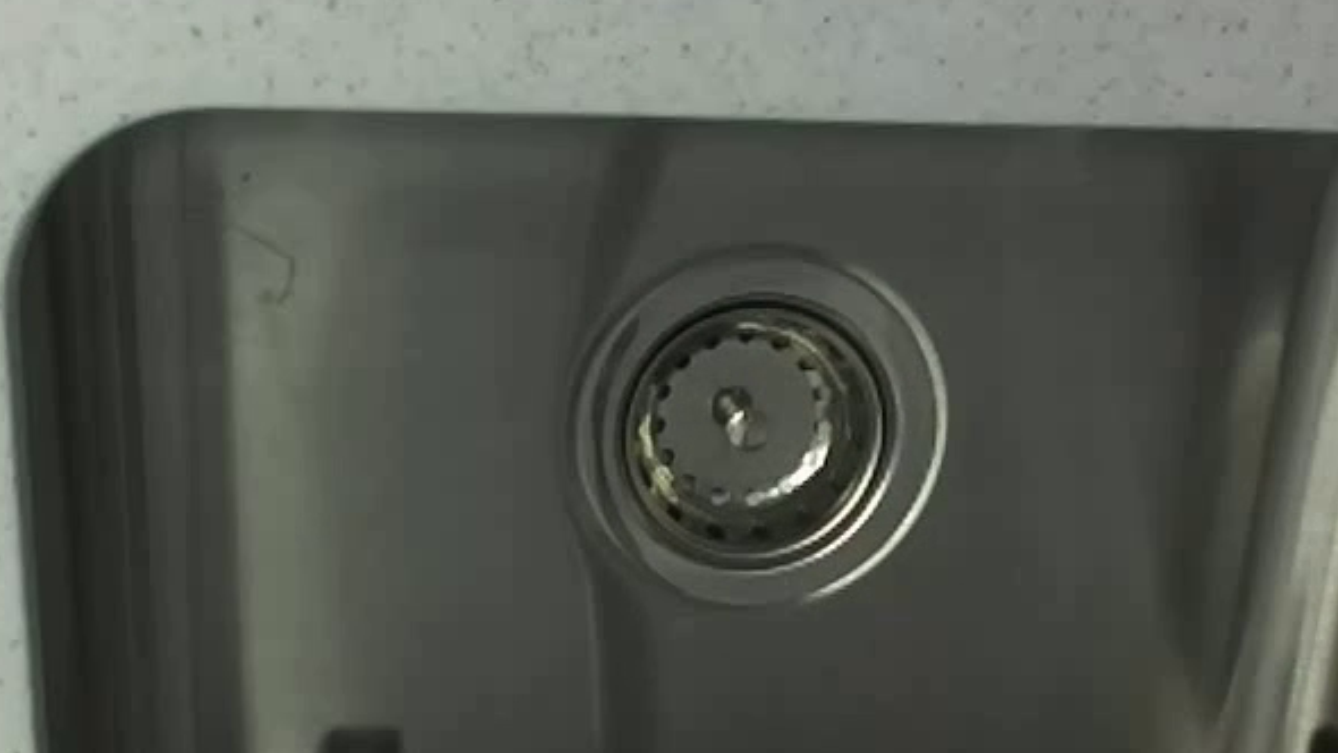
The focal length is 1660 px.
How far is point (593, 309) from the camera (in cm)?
51.2
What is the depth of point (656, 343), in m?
0.52
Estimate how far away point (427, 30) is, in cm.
32.6
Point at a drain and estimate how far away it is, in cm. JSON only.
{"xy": [758, 434], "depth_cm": 53.7}
